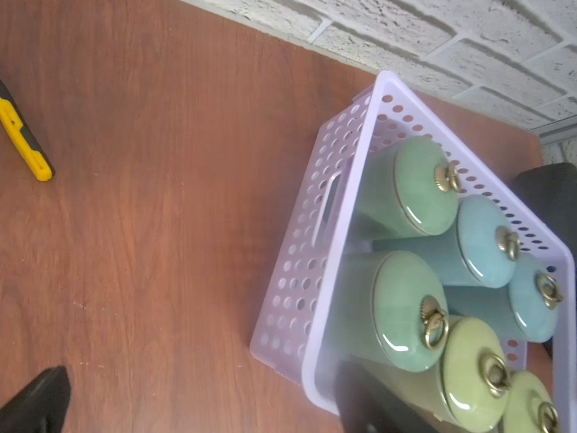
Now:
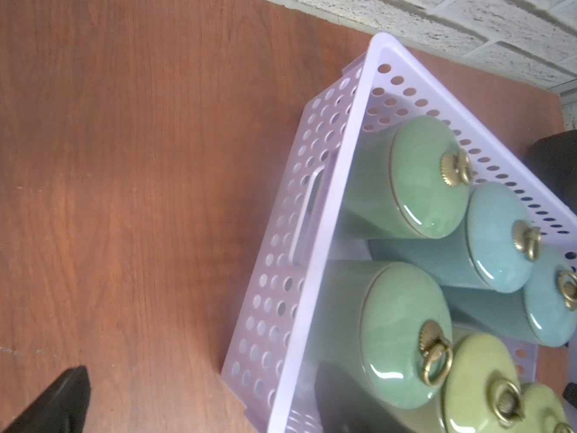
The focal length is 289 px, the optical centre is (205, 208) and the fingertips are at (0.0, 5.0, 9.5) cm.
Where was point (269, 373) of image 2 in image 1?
[298, 334]
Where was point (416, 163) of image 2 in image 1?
[415, 173]
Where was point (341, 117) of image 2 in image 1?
[353, 134]
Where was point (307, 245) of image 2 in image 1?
[328, 231]
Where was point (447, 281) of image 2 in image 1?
[444, 280]
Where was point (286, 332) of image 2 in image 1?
[312, 299]
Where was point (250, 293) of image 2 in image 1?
[275, 278]
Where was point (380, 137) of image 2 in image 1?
[384, 152]
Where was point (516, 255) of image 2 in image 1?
[500, 255]
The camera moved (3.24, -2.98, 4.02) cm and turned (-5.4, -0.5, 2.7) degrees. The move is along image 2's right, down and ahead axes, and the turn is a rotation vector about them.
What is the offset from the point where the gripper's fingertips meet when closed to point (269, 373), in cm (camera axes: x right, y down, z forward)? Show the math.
In image 1: (298, 334)
Lens distortion: small
Without the rotation = (298, 334) rotated by (5.4, 0.5, -2.7) degrees = (303, 299)
Parallax in y = 299 − 373 = -74 px
Pixels from centre = 299 − 208 = 91 px
Depth = (focal length × move down − pixels from centre × move ahead) ÷ parallax = (289 × (-2.98) − 91 × 4.02) ÷ (-74) = (-861.22 − 365.82) ÷ (-74) = -1227.04 ÷ (-74) = 16.6 cm
Right of the camera ≈ 3.7 cm
Down from the camera ≈ 8.8 cm
From the fingertips = (right, down, depth) − fingertips = (3.7, 8.8, 16.6) − (0.0, 5.0, 9.5) = (3.7, 3.8, 7.1) cm
Would the fingertips close on that exact spot? no
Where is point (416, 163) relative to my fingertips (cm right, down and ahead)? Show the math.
In image 1: (415, 173)
Lens distortion: small
Without the rotation = (415, 173) rotated by (5.4, 0.5, -2.7) degrees = (420, 134)
Parallax in y = 134 − 163 = -29 px
Pixels from centre = 134 − 208 = -74 px
Depth = (focal length × move down − pixels from centre × move ahead) ÷ parallax = (289 × (-2.98) − (-74) × 4.02) ÷ (-29) = (-861.22 − (-297.48)) ÷ (-29) = -563.74 ÷ (-29) = 19.4 cm
Right of the camera = (x − centre x) × depth ÷ focal length = (416 − 205) × 19.4 ÷ 289 = 14.2 cm
Down from the camera = (y − centre y) × depth ÷ focal length = (163 − 208) × 19.4 ÷ 289 = -3.0 cm
From the fingertips = (right, down, depth) − fingertips = (14.2, -3.0, 19.4) − (0.0, 5.0, 9.5) = (14.2, -8.0, 9.9) cm
Would the fingertips close on that exact spot? no
